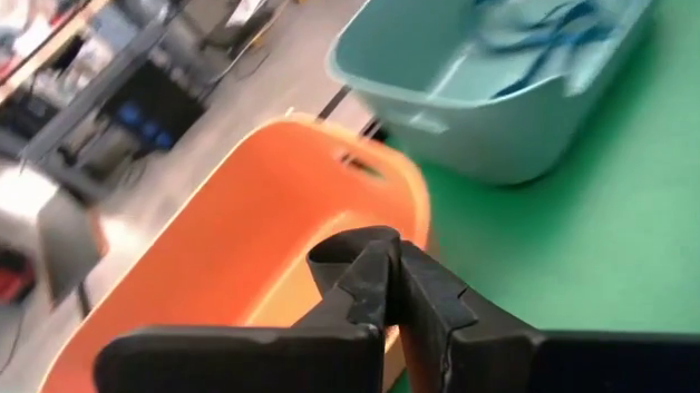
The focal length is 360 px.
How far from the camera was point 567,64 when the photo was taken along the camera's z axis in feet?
1.056

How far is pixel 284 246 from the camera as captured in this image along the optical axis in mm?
347

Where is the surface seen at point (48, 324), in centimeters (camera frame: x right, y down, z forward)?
(-170.6, 72.6, 202.7)

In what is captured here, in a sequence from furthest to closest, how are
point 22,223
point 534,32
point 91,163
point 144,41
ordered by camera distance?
1. point 22,223
2. point 91,163
3. point 144,41
4. point 534,32

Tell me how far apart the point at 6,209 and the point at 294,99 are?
9.524 ft

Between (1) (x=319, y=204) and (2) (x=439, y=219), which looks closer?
(2) (x=439, y=219)

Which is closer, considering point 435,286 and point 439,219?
point 435,286

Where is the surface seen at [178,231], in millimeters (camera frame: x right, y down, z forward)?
(-135, 27, 285)

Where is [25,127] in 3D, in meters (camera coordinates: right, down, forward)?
(-1.923, -0.409, 2.135)

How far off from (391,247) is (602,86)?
263 millimetres

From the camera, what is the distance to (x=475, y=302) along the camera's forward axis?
6.8 cm

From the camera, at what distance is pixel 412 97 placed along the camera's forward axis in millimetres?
229

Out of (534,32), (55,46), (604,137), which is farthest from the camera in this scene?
(55,46)

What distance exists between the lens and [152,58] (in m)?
2.275

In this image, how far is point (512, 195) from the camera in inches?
11.39

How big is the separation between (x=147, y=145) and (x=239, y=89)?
2.350ft

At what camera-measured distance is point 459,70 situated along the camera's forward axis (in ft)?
1.264

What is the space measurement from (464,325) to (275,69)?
2.506 meters

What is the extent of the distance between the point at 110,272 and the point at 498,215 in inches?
90.58

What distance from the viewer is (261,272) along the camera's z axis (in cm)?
34.1

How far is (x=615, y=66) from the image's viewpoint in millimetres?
272

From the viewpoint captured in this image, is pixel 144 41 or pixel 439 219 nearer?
pixel 439 219

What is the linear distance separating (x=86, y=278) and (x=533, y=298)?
2.527m
